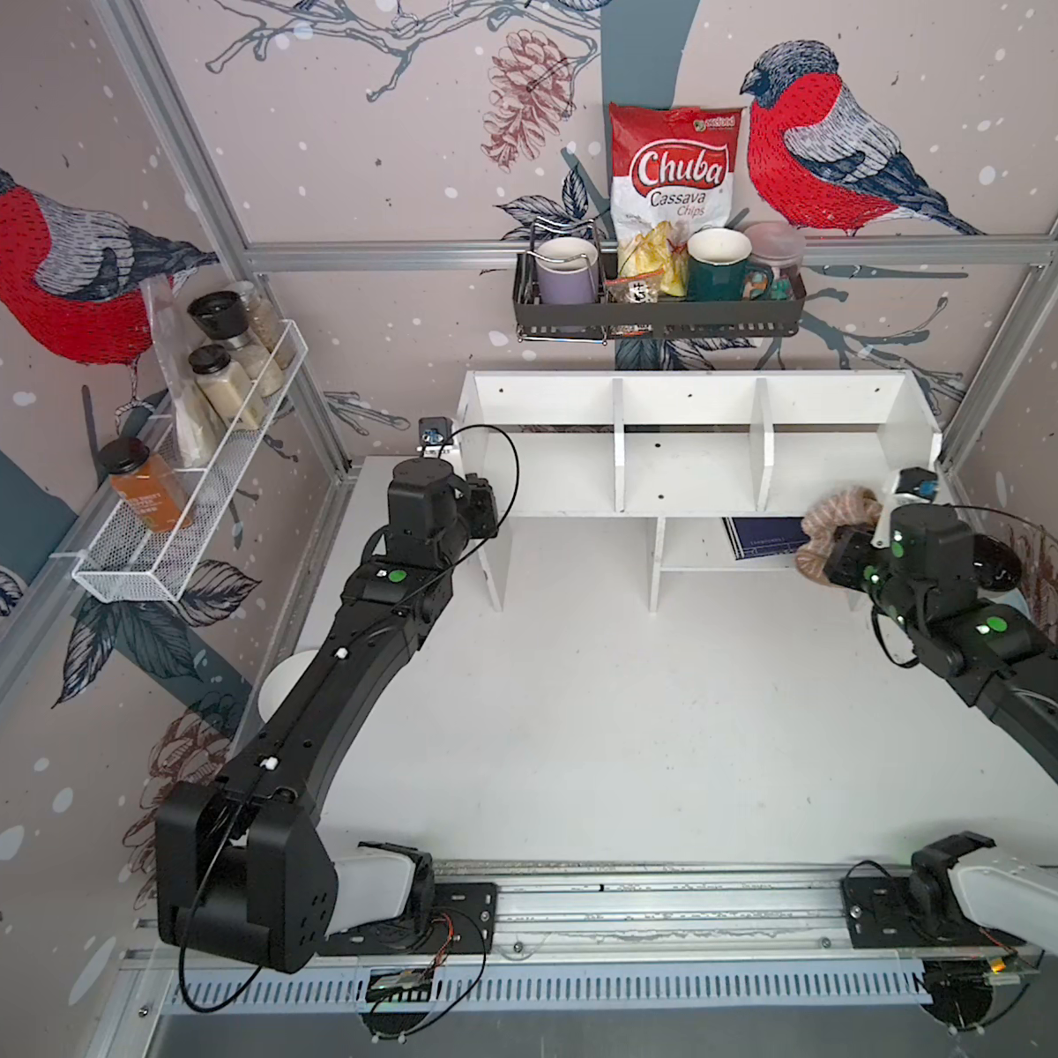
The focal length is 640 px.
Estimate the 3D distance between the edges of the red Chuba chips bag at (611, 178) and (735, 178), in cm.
16.7
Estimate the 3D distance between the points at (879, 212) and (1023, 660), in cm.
70.5
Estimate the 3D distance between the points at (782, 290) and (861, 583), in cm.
44.7
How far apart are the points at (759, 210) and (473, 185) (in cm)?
41.4
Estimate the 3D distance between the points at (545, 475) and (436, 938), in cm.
56.1
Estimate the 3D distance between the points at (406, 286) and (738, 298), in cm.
53.0
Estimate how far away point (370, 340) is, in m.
1.088
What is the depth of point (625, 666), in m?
0.960
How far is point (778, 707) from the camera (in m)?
0.926
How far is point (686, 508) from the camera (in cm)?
83.2
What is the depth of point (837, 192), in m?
0.931
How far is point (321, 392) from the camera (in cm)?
115.0
